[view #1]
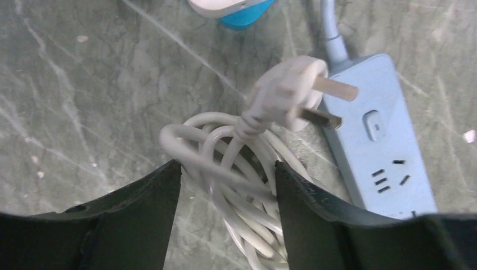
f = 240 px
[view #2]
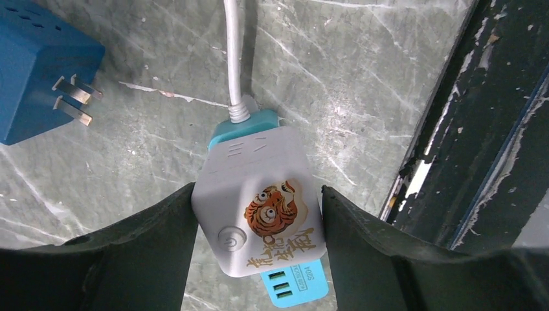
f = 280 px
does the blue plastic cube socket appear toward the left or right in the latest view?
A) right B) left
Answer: B
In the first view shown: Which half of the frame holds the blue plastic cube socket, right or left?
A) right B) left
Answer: A
